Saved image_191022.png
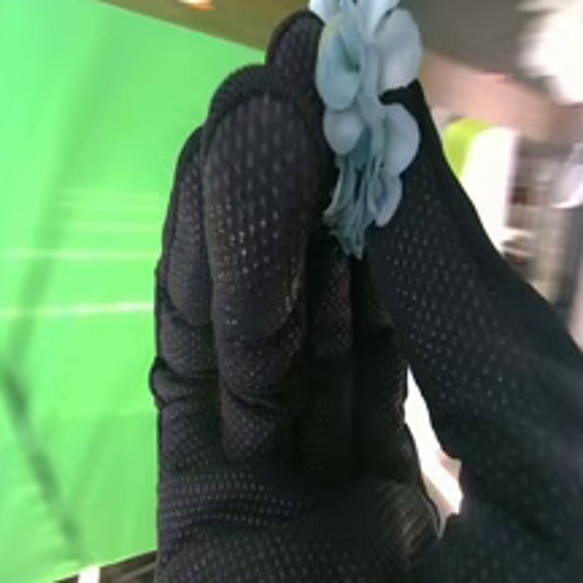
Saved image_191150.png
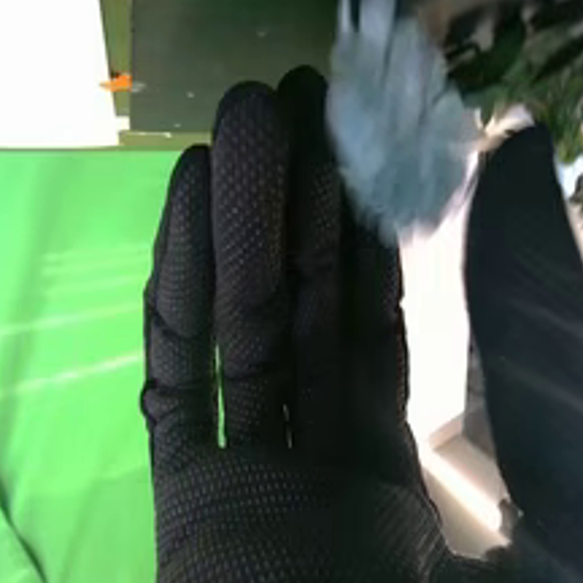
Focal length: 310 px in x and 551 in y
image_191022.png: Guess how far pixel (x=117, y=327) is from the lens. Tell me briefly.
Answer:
About 94.9 centimetres from the camera.
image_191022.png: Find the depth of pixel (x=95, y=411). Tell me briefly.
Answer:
Depth: 95.5 centimetres.
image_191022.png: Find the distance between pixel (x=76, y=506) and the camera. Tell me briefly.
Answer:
It's roughly 97.0 centimetres from the lens.
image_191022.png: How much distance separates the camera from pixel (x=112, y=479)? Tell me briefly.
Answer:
I'd estimate 100.4 centimetres.
